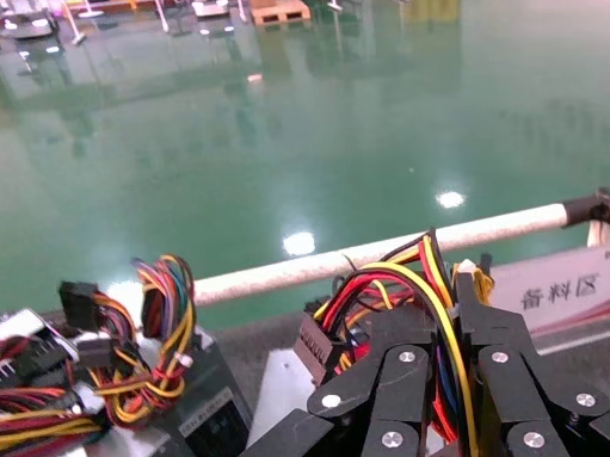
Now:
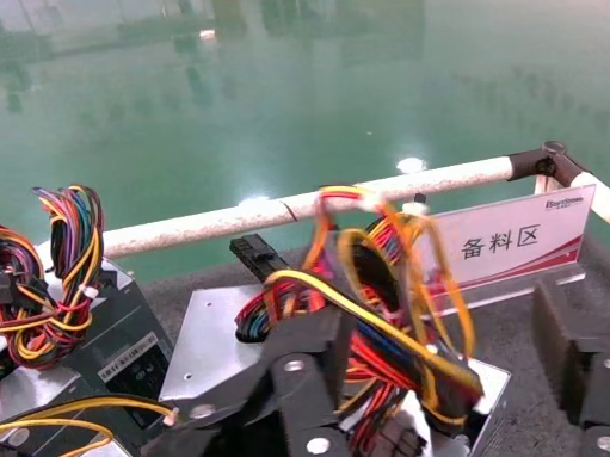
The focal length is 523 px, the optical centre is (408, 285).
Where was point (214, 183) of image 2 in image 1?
[262, 221]
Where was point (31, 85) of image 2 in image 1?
[94, 131]
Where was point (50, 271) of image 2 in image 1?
[139, 331]
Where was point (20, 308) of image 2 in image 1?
[116, 370]
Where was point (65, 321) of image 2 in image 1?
[161, 387]
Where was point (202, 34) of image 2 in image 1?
[250, 78]
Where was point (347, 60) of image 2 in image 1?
[388, 98]
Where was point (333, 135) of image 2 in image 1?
[376, 172]
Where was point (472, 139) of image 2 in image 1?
[512, 172]
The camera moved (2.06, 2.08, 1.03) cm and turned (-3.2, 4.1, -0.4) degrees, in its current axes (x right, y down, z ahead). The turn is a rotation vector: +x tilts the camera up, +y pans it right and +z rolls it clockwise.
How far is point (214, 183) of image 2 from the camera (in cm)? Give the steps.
In image 1: (262, 221)
Lens distortion: small
With the camera's turn undone = (262, 221) rotated by (3.2, -4.1, 0.4) degrees = (220, 188)
Shift in x = 220 - 214 = 6 px, too small to triangulate
Estimated depth ≈ 211.0 cm
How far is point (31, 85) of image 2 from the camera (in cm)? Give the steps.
In image 1: (94, 131)
Lens distortion: small
With the camera's turn undone = (94, 131) rotated by (3.2, -4.1, 0.4) degrees = (35, 88)
Shift in x = 35 - 31 = 4 px, too small to triangulate
Estimated depth ≈ 273.6 cm
